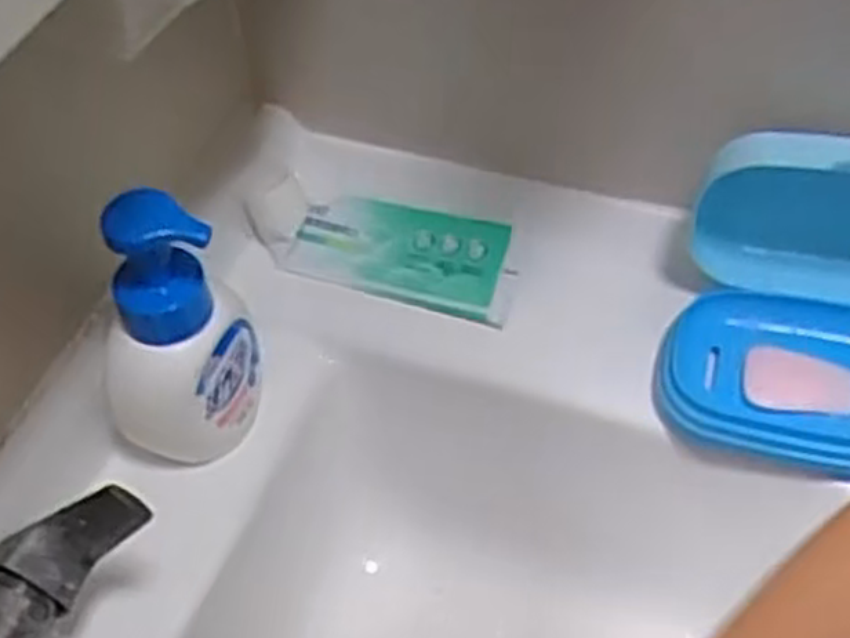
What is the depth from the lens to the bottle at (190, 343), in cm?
54.4
